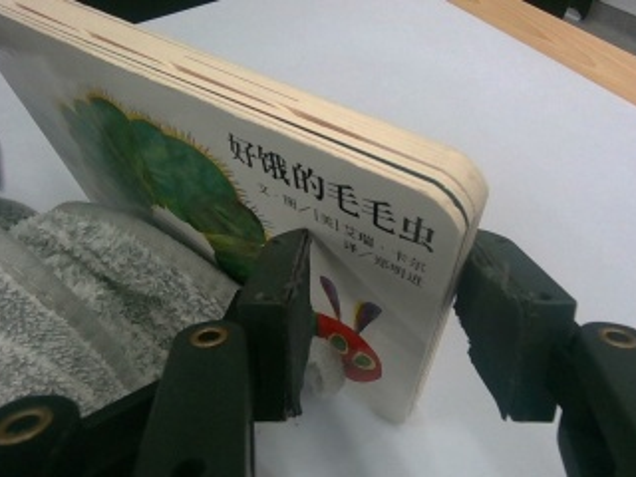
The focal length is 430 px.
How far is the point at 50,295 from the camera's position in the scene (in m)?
0.11

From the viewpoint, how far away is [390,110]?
29.4 cm

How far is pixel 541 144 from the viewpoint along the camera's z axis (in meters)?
0.26

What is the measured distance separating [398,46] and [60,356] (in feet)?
1.06

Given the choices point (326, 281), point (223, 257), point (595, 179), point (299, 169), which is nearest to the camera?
point (299, 169)

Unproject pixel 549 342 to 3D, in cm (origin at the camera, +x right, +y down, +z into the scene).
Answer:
(4.0, 1.8, 7.1)

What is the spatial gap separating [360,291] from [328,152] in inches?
1.58

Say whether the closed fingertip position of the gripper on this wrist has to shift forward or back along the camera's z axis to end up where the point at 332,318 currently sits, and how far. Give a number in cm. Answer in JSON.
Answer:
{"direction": "forward", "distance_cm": 2.3}

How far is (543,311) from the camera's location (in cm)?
6.9

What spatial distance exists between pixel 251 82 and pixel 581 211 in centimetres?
20.8

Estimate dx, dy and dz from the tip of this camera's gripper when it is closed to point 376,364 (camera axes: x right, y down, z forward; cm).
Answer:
(0.3, 3.5, 2.8)

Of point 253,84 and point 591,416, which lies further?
point 253,84

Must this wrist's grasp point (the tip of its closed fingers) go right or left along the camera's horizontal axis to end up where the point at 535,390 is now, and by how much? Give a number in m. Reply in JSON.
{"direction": "right", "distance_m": 0.023}

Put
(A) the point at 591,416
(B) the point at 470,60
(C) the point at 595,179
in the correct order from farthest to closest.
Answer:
(B) the point at 470,60, (C) the point at 595,179, (A) the point at 591,416

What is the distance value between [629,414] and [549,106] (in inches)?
11.24

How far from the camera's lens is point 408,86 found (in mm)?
311

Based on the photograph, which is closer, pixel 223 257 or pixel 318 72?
pixel 223 257

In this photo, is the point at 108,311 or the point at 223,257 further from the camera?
the point at 223,257

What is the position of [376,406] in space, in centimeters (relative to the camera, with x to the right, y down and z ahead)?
(2.3, 6.6, 16.8)

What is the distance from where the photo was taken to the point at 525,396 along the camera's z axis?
2.98 inches

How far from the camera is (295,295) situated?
78 millimetres

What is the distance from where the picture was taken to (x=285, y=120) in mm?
83

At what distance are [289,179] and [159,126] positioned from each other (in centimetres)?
4.4

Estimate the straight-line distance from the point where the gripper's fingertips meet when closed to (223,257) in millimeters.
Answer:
74

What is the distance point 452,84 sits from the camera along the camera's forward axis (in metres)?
0.31

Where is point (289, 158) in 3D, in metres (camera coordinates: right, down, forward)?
(-0.005, -0.016, 0.086)

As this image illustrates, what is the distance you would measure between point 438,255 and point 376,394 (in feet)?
0.33
